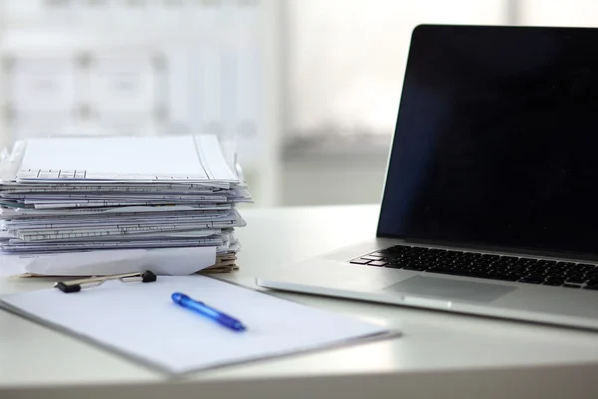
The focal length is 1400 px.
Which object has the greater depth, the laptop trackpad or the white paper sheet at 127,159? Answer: the white paper sheet
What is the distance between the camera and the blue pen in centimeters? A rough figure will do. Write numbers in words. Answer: one hundred twenty-six centimetres
